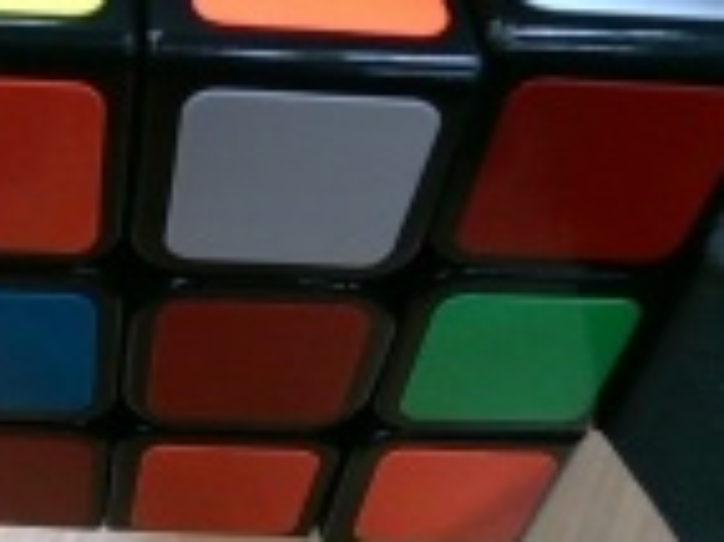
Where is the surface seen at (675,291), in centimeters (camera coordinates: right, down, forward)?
(2.2, 0.1, 8.7)

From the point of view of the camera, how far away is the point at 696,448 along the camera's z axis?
0.088 m

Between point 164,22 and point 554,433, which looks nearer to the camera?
point 164,22

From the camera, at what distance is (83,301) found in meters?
0.078

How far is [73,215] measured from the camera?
0.236ft

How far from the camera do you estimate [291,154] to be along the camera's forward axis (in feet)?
0.230

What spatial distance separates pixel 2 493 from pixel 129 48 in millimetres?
49

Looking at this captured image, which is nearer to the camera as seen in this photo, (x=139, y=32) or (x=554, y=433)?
(x=139, y=32)

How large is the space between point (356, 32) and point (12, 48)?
2.1 cm

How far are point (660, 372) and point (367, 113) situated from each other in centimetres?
3.6

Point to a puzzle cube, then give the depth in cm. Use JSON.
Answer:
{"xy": [255, 174], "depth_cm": 7.1}

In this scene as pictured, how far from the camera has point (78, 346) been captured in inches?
3.21

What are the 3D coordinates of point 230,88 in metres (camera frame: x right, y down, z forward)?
(-0.008, -0.011, 0.065)

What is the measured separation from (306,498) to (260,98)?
0.046 meters

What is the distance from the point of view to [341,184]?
0.238ft

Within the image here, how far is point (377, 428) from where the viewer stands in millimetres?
94

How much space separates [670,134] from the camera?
0.074m

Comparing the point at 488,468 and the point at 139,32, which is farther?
the point at 488,468
